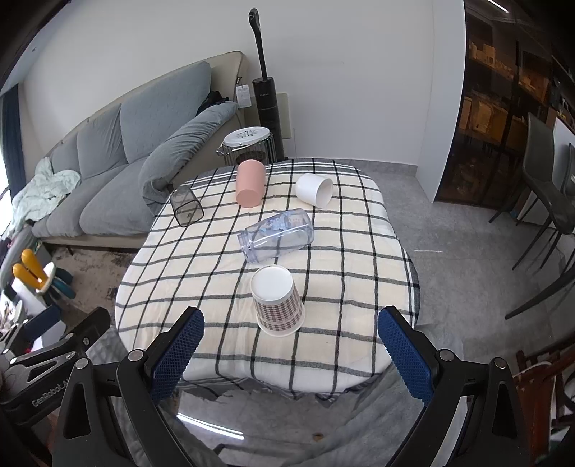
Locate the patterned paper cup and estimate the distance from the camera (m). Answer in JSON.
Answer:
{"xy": [279, 305], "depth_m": 0.256}

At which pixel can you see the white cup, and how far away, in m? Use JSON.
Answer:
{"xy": [314, 189], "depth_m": 0.445}

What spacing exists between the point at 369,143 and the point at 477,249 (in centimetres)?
100.2

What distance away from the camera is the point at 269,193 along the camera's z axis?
1.791ft

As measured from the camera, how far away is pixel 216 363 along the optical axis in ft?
0.928

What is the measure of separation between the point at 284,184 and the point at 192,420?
880 millimetres

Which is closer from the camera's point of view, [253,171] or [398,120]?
[253,171]

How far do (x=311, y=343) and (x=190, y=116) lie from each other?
1.252m

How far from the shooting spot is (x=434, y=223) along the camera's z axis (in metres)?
1.115

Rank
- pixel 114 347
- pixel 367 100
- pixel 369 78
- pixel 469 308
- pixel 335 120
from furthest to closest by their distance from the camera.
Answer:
1. pixel 335 120
2. pixel 367 100
3. pixel 369 78
4. pixel 469 308
5. pixel 114 347

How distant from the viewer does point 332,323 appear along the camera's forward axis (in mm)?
314

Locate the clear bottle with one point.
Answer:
[277, 234]

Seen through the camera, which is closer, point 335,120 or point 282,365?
point 282,365

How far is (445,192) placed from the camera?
1195 millimetres

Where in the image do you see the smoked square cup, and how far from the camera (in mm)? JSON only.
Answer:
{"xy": [186, 207], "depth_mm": 500}

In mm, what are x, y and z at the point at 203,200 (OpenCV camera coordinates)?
(-232, -125, 561)

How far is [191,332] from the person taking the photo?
0.093m

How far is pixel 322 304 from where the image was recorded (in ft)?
1.109

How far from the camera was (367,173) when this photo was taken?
4.866 ft

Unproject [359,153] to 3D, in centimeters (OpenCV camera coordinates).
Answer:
(50.2, -66.6, 142.7)

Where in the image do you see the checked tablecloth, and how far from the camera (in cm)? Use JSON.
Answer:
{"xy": [323, 295], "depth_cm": 34.8}

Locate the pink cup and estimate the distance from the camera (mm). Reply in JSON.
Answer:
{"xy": [249, 183], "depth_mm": 482}

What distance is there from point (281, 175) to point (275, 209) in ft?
0.496
